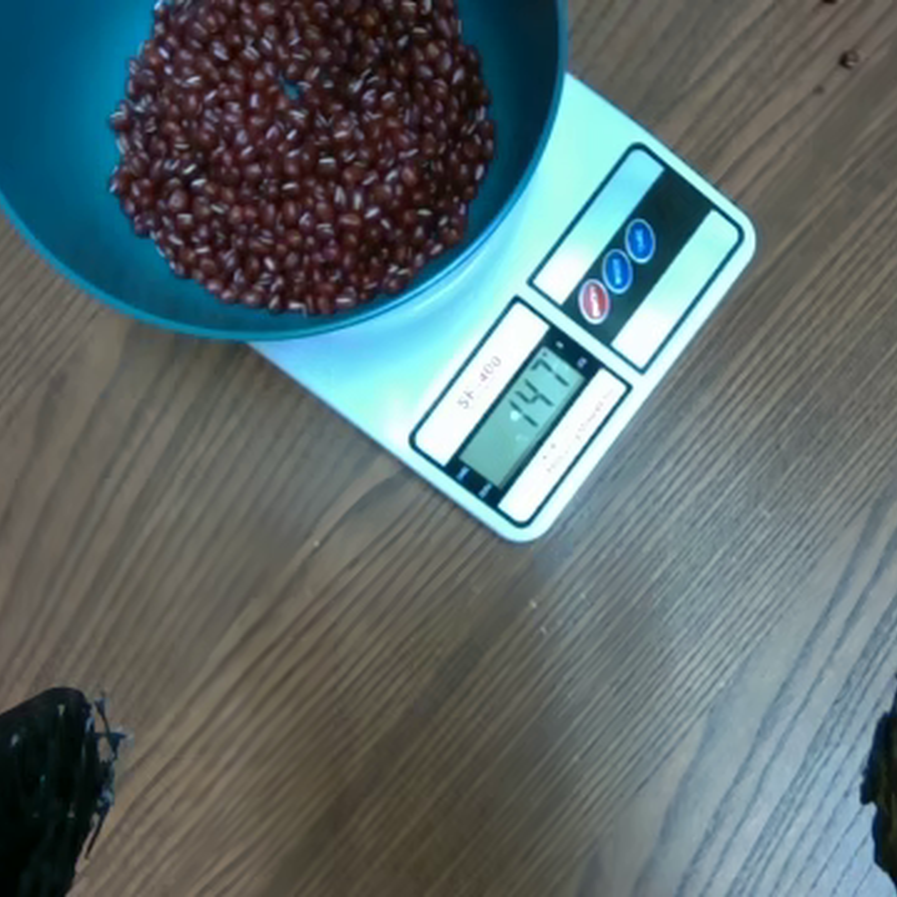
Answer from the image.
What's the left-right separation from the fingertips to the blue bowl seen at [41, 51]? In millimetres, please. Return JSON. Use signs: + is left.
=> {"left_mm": 139}
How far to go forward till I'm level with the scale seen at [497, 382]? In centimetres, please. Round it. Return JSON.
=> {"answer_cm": 21}
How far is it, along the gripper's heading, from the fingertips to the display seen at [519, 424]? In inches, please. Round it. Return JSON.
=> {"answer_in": 8}
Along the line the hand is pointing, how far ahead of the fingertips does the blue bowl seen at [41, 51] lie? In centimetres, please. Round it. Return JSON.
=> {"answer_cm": 20}
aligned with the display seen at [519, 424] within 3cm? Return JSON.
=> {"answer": false}
